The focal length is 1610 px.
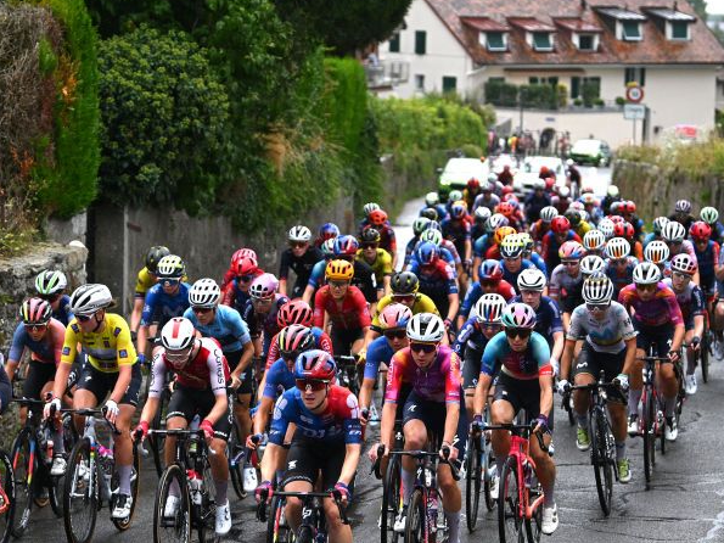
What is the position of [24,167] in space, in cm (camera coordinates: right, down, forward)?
(-375, -116, 1795)

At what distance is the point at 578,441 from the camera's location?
46.5 ft

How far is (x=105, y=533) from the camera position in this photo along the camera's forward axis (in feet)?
39.4

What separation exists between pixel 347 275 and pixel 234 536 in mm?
3049

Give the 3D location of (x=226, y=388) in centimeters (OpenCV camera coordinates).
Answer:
(-101, 88, 1205)

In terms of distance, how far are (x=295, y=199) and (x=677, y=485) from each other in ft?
53.0

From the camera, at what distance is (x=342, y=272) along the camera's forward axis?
1424 centimetres

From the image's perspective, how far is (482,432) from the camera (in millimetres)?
11805

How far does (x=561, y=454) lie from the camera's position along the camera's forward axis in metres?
15.3

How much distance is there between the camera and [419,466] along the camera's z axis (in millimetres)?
10235

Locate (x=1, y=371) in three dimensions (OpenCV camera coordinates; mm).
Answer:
(-2586, 721, 11577)

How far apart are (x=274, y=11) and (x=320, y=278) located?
1040 centimetres

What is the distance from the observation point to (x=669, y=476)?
46.8 ft

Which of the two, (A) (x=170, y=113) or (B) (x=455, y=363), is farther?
(A) (x=170, y=113)

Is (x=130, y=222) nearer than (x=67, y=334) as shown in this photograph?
No

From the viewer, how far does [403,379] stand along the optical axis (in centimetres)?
1070

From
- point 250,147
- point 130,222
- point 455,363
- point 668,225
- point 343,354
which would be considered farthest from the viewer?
point 250,147

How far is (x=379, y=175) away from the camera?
43327mm

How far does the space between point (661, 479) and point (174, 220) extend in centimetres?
1106

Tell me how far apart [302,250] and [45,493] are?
5.31m

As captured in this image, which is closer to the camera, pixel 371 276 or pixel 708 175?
pixel 371 276

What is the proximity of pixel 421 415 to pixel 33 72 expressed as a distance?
893cm

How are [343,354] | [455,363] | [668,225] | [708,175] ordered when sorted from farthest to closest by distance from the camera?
[708,175], [668,225], [343,354], [455,363]
